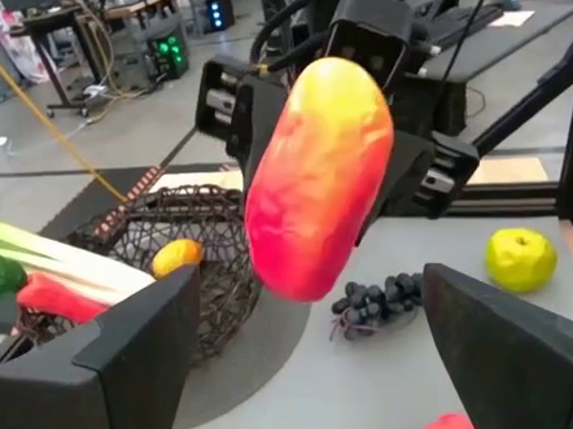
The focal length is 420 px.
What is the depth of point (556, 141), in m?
2.301
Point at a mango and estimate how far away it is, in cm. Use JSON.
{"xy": [311, 230], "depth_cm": 19.1}
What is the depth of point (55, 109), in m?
4.833
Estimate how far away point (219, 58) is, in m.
0.264
